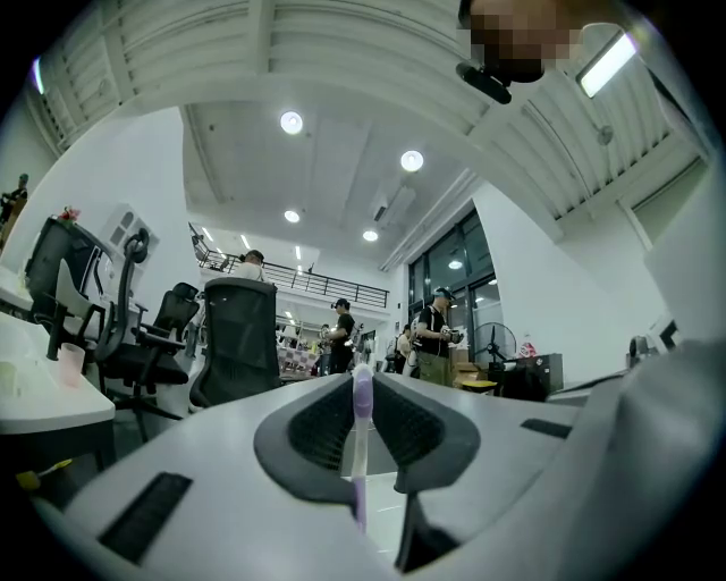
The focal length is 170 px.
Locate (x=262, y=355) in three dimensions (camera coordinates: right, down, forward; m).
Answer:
(-0.375, 0.247, 0.569)

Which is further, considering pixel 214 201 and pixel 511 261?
pixel 214 201

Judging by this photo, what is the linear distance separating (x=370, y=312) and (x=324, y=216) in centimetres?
413.3

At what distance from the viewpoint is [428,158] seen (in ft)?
12.570

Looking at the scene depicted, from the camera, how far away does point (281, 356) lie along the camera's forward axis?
1.770 m

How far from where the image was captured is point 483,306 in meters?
3.188

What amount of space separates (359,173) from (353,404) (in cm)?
571.8

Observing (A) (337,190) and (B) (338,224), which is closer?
(A) (337,190)

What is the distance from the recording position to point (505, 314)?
92.65 inches

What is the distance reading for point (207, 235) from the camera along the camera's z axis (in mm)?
5583

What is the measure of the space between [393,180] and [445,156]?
1.623m

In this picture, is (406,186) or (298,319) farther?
(298,319)

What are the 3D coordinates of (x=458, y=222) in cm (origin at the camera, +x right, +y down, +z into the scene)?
(280.5, -195.9, 441.2)

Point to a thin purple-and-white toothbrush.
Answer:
(360,437)

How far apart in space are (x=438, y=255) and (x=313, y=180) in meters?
4.680

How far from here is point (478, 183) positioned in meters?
3.406

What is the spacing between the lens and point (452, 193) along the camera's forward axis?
12.925 ft

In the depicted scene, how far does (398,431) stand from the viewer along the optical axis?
71mm
